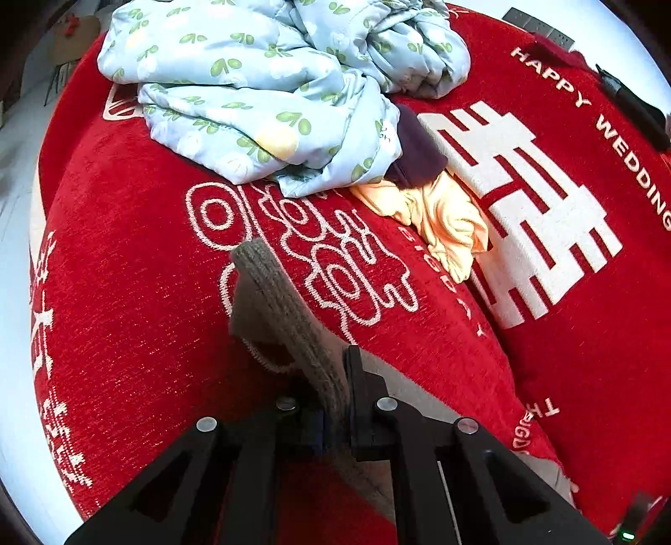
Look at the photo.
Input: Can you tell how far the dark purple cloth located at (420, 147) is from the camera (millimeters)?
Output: 298
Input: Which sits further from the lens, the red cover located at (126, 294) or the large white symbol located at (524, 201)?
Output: large white symbol
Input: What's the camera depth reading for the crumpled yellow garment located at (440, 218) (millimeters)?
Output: 348
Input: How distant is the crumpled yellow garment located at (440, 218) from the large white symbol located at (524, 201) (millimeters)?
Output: 146
